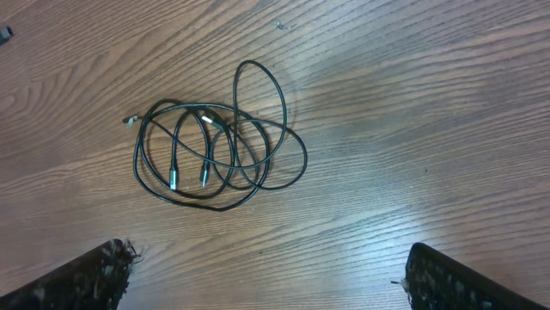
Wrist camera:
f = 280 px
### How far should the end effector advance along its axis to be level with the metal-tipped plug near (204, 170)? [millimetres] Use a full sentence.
Only counting the approach direction, the metal-tipped plug near (204, 170) is forward of the fingertip plane by 256 millimetres.

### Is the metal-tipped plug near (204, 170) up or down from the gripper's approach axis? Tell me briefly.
Go down.

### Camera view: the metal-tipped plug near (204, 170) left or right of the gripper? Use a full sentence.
With respect to the fingers, the metal-tipped plug near (204, 170) is located on the left.

